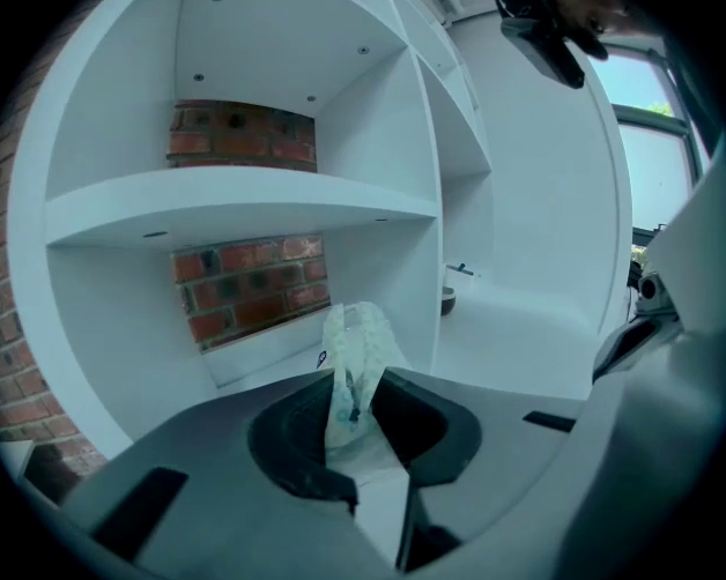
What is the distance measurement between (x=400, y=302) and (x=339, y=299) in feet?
0.485

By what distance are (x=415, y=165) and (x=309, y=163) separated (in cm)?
32.9

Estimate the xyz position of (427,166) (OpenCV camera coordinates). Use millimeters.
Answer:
(68, -131, 157)

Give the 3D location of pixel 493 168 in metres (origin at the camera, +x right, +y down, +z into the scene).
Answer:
(0.574, -0.535, 0.569)

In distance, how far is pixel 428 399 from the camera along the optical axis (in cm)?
6.4

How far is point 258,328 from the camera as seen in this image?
35.2cm

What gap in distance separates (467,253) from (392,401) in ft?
2.853

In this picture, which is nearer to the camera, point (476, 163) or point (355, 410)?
point (355, 410)

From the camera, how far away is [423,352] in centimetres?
22.5

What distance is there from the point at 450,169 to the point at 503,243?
0.399 metres

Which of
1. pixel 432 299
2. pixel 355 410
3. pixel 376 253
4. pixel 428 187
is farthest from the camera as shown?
pixel 376 253

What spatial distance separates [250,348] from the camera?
269 millimetres

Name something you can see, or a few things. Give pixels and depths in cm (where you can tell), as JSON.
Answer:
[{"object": "bowl", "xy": [446, 299], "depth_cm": 46.2}, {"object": "window", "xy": [652, 165]}]

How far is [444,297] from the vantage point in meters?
0.469

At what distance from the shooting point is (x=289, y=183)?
0.071 meters

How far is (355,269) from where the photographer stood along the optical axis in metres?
0.285

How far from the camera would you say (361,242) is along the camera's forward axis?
0.853 feet

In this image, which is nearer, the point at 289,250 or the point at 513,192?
the point at 289,250
